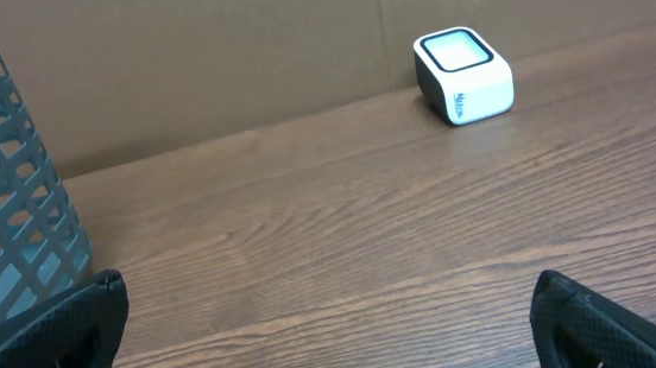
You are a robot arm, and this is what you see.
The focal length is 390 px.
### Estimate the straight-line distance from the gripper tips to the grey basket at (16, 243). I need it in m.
0.263

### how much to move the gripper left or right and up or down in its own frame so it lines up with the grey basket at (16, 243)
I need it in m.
0.206 left and 0.095 down

